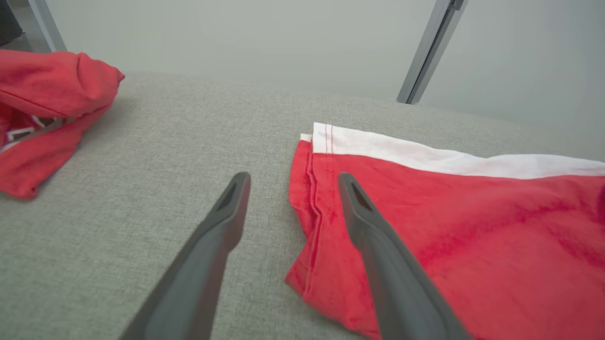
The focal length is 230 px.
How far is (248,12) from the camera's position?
0.542 m

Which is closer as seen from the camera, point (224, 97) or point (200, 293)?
point (200, 293)

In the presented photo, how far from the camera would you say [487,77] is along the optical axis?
57.5 centimetres

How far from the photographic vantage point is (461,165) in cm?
20.8

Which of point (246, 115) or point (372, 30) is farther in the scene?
point (372, 30)

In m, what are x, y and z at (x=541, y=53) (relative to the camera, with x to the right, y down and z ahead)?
(0.572, -0.261, 0.521)

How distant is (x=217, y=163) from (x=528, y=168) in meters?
0.278

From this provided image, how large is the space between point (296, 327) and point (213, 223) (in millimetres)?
81

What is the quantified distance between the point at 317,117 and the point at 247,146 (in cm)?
9.7

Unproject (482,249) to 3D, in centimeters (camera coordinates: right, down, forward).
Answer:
(12.4, 5.9, 15.5)

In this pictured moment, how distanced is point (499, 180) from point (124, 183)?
300 mm

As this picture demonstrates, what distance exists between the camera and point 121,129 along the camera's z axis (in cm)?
22.0

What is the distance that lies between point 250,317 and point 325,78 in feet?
1.959

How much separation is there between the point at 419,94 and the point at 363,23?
244mm

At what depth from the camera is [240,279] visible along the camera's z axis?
0.427 feet

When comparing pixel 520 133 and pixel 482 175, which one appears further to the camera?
pixel 520 133

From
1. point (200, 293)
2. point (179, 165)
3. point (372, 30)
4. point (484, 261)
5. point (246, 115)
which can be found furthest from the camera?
point (372, 30)

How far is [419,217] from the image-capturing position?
0.167m

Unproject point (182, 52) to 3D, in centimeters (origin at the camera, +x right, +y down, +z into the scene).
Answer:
(-32.8, -30.2, 62.5)

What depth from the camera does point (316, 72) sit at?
24.21 inches

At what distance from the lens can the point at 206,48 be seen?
0.609 metres

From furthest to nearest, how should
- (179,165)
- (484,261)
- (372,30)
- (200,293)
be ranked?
(372,30) → (179,165) → (484,261) → (200,293)

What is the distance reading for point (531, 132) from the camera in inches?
11.76
